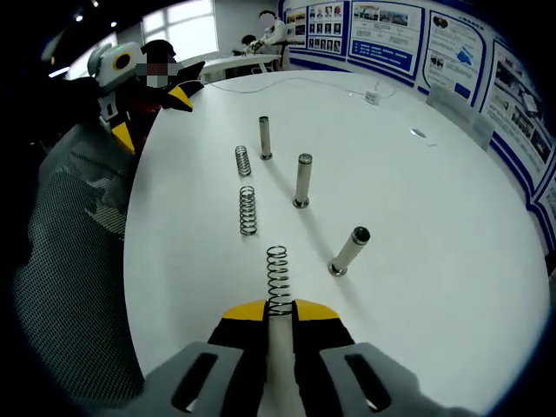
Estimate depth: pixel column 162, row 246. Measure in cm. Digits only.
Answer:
16.0
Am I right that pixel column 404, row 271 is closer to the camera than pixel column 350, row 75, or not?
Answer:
Yep.
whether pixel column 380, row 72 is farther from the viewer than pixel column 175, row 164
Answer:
Yep.
